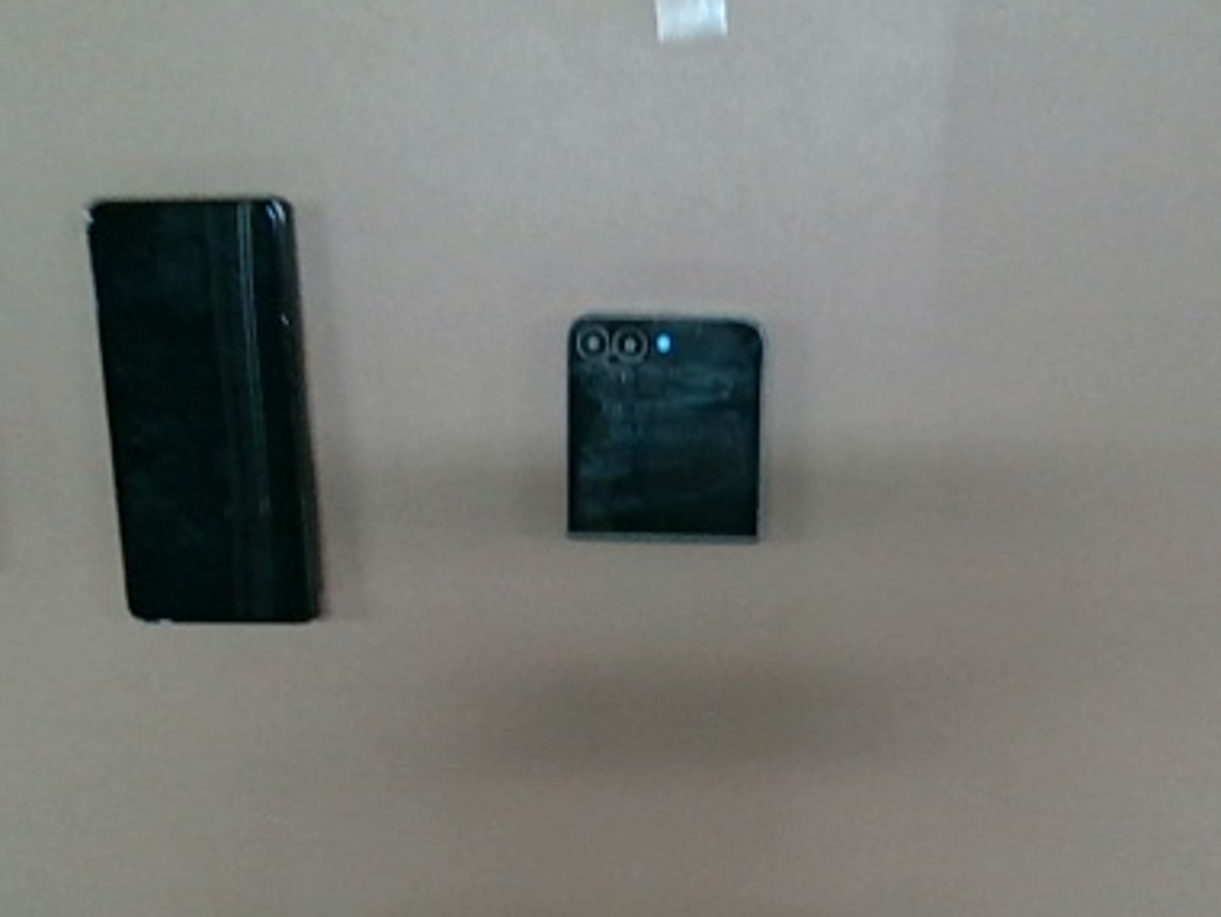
(1) With the gripper opened to 7 in, will the phone @ (200, 309) fit between the fingers? (yes/no)
Solution: yes
(2) Can you tell how far the phone @ (200, 309) is from the camera (inches)? A rough figure will do. Digits only.
Solution: 18
